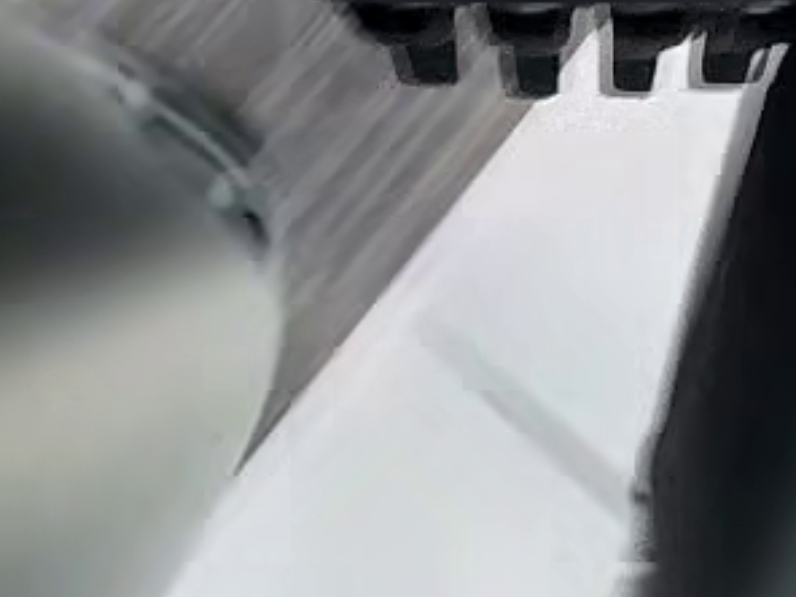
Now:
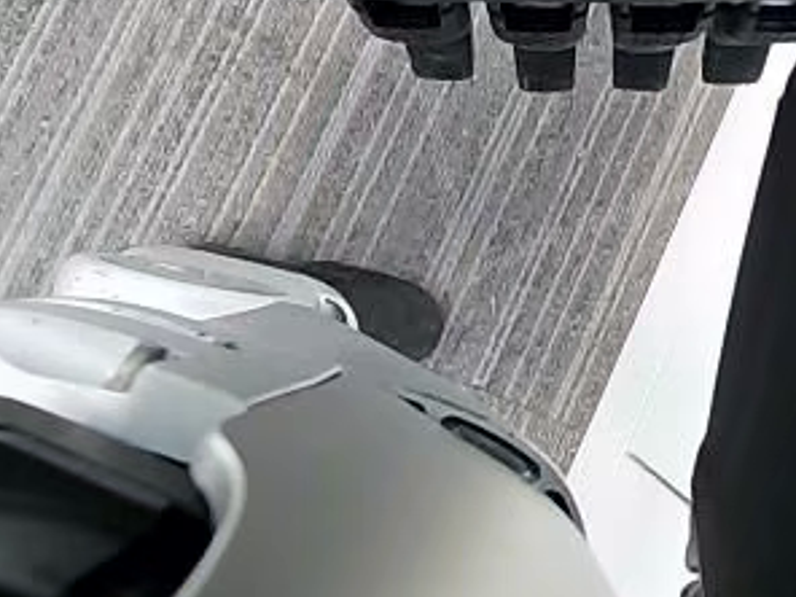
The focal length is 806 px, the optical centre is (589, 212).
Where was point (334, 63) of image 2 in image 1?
out of view
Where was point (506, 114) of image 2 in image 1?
out of view
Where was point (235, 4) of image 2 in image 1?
out of view
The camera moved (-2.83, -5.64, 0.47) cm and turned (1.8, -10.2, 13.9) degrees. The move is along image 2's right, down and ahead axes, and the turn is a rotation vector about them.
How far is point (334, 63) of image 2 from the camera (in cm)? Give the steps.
In image 1: out of view, so can't triangulate
Estimated depth ≈ 61.5 cm
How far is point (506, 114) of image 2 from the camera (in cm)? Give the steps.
In image 1: out of view, so can't triangulate
Estimated depth ≈ 64.3 cm
